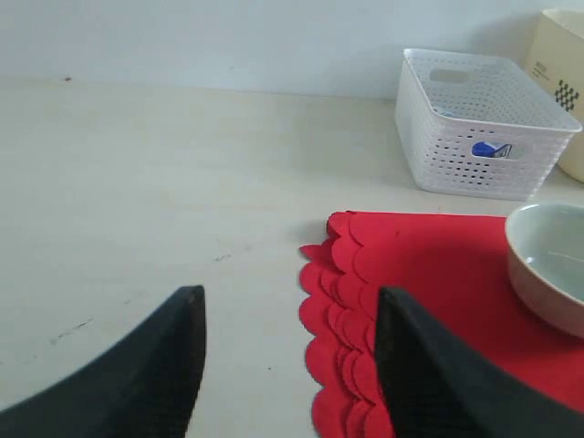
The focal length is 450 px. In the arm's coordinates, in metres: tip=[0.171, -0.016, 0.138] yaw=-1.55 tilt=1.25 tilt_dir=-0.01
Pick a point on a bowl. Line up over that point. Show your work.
Bowl: at (552, 265)
Where the gripper would land: below the image
Error right in the image ≈ 0.236 m
Error up in the image ≈ 0.191 m
Image right, in the arm's axes = (cos(yaw), sin(yaw)) = (cos(-1.55), sin(-1.55)) = (0.021, -1.000)
Image up, in the arm's axes = (-sin(yaw), cos(yaw)) = (1.000, 0.021)
Move = error right * image right + error up * image up = 0.236 * (0.021, -1.000) + 0.191 * (1.000, 0.021) = (0.196, -0.232) m
Goal = tip + move = (0.171, -0.016) + (0.196, -0.232) = (0.367, -0.248) m
Distance to move = sqrt(0.196^2 + (-0.232)^2) = 0.304 m
Lined up before moving (within 0.02 m)? 0.304 >= 0.02, so no
